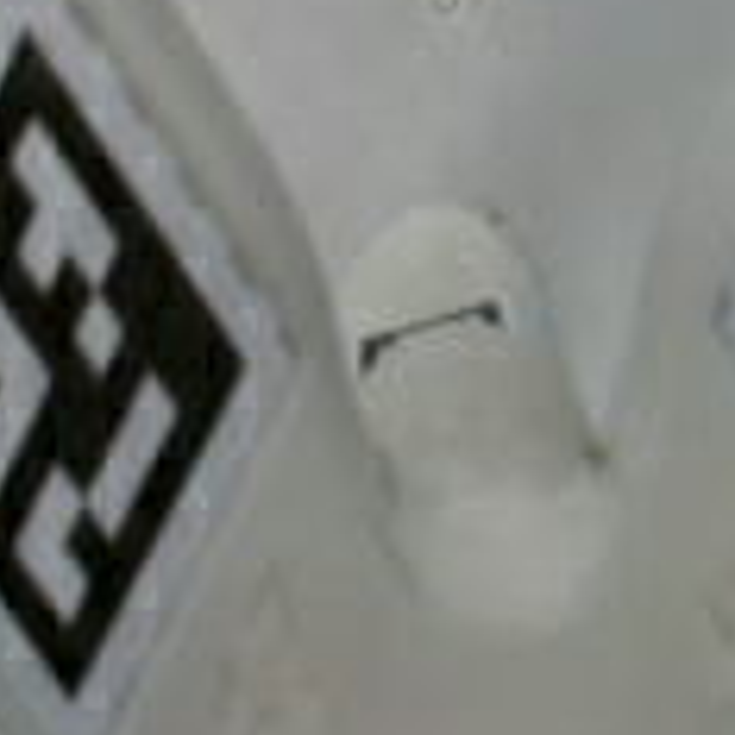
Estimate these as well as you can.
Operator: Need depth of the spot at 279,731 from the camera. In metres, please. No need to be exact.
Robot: 0.07 m
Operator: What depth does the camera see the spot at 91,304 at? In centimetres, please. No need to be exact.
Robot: 7 cm
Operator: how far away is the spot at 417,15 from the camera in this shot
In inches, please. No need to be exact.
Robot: 7 in
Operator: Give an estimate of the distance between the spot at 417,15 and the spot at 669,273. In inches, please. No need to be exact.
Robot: 4 in
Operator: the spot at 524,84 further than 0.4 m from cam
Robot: no
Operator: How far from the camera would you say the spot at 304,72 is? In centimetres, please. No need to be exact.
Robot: 17 cm
